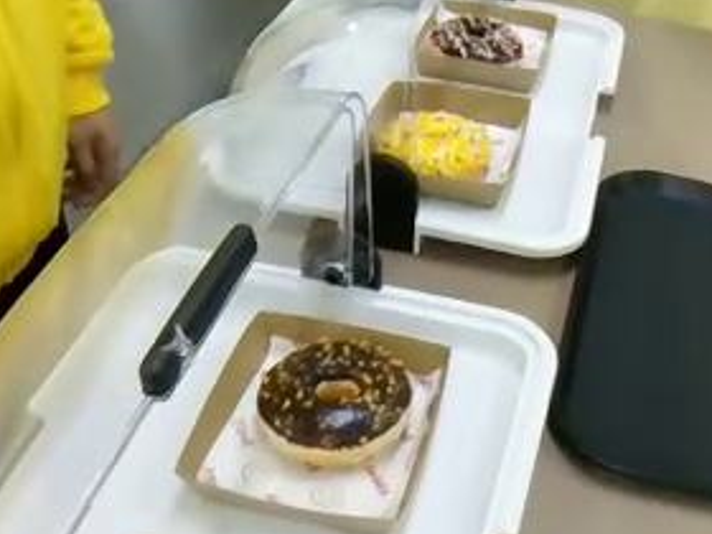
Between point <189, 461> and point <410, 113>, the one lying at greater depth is point <410, 113>.
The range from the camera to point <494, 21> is 37 in.
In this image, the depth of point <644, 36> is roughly 41 in.
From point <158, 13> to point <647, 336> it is 36 in.
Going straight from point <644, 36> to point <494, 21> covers 9 in.
